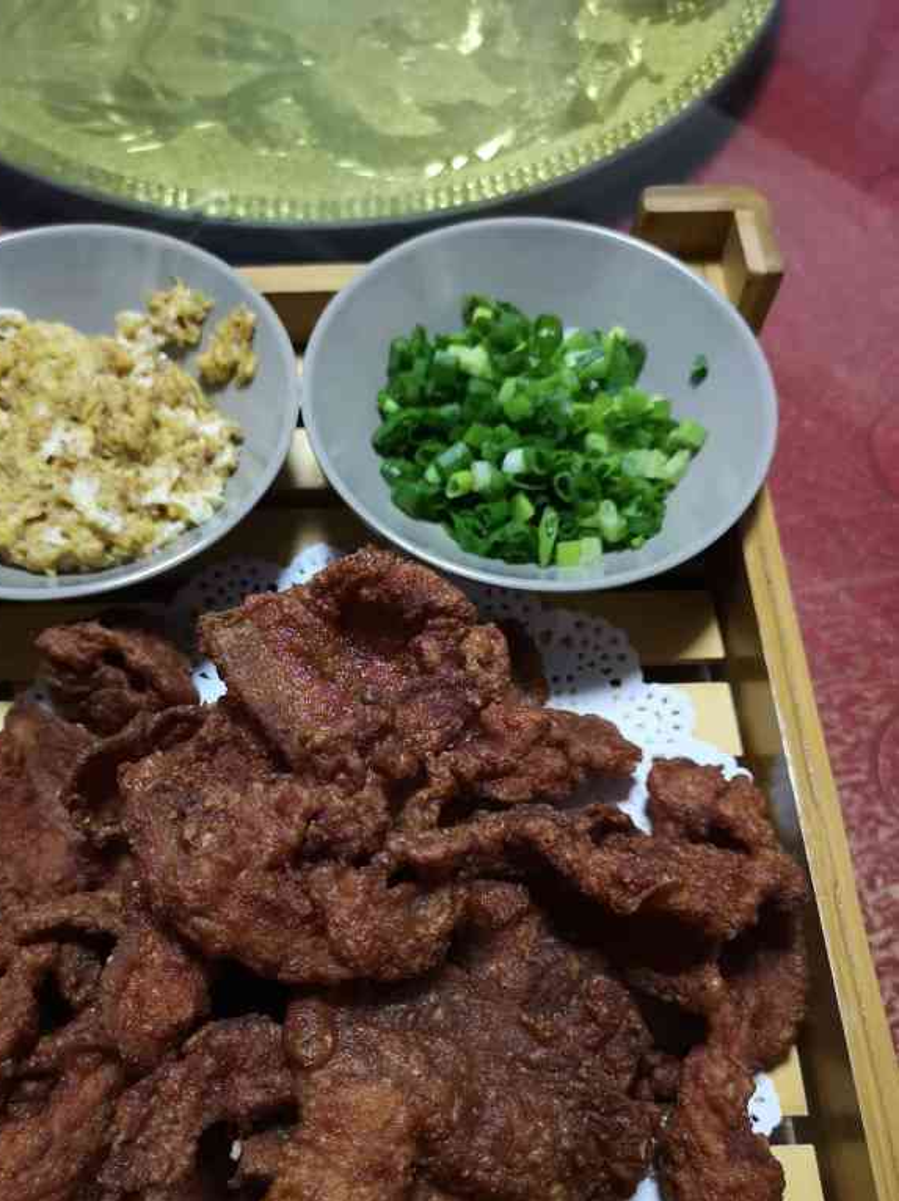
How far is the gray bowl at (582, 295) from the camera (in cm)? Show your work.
Edges: (300, 405), (777, 405)
Physical size ≈ 13.8 cm
Size in the image = 777 − 300 = 477 px
Focal length ≈ 1140 px
Depth = focal length × physical size / size in the image = 1140 × 13.8 / 477 = 33.0 cm
